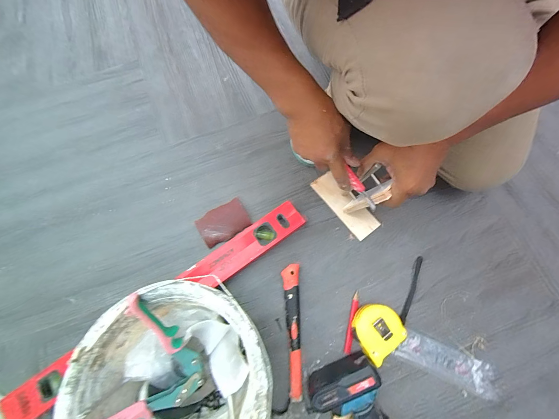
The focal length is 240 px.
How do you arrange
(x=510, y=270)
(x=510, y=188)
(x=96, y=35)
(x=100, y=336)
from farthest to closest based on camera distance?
1. (x=96, y=35)
2. (x=510, y=188)
3. (x=510, y=270)
4. (x=100, y=336)

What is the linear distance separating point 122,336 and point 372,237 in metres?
0.457

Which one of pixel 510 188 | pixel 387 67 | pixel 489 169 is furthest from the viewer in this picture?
pixel 510 188

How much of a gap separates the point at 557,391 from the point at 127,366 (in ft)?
2.250

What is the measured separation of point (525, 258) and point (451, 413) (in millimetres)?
321

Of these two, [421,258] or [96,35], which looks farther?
[96,35]

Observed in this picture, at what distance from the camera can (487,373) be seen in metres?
0.410

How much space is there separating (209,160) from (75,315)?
40.1 centimetres

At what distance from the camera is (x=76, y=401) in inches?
11.78

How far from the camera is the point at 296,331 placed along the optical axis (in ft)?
1.405

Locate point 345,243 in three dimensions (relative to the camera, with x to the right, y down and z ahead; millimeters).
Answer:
(135, 69, 495)

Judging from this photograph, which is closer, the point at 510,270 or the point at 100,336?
the point at 100,336

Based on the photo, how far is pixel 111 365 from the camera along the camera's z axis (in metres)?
0.340

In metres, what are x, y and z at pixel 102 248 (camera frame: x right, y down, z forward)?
(-0.372, 0.082, 0.511)

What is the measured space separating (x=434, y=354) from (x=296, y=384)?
248 millimetres

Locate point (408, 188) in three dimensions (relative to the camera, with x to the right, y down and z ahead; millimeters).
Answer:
(181, -30, 342)

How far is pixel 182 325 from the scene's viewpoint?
35.6 centimetres

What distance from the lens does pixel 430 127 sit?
21.6 centimetres

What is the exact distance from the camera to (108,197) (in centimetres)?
55.0

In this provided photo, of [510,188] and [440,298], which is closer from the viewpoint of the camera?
[440,298]

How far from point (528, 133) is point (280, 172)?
42.8 cm

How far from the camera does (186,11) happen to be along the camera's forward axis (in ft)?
2.377

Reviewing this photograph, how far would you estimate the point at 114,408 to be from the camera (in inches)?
13.24
